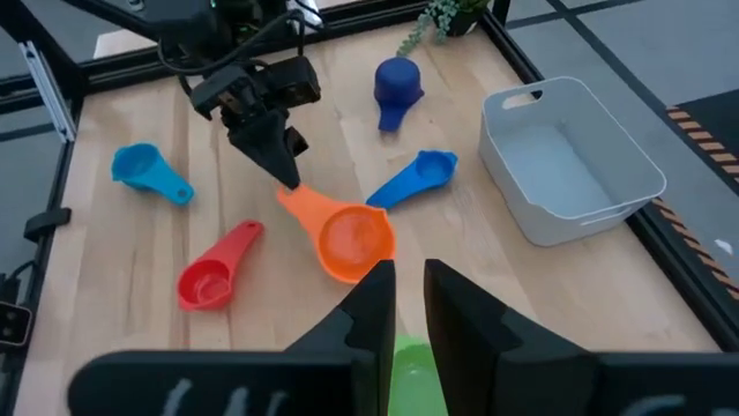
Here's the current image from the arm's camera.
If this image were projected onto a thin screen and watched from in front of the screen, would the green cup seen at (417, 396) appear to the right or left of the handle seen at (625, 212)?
left
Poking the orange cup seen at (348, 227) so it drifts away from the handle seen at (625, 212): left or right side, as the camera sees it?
right
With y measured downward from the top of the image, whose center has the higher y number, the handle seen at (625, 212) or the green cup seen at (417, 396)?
the green cup
